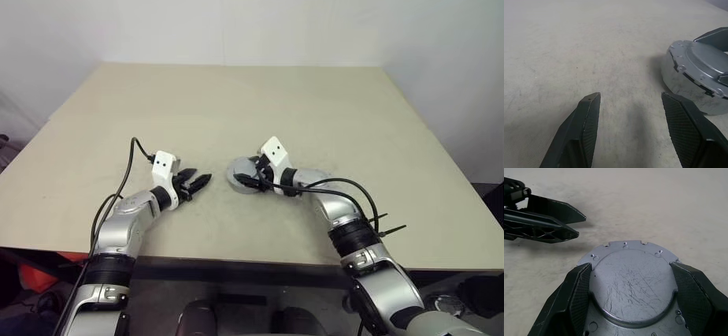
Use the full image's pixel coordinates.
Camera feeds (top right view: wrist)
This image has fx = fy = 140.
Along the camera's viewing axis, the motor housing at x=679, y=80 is 118 millimeters out.
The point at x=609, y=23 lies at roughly 226 millimeters from the camera.
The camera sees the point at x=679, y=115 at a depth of 75 millimeters.
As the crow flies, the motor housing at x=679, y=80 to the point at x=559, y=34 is 162 millimeters.
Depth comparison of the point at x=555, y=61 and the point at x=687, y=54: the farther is the point at x=555, y=61.
